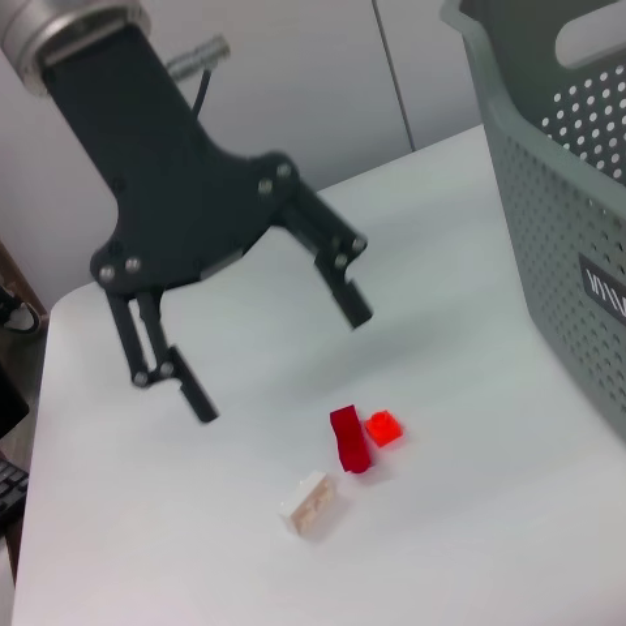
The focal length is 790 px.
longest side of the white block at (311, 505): 3.4 centimeters.
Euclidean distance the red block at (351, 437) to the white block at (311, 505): 4.5 centimeters.
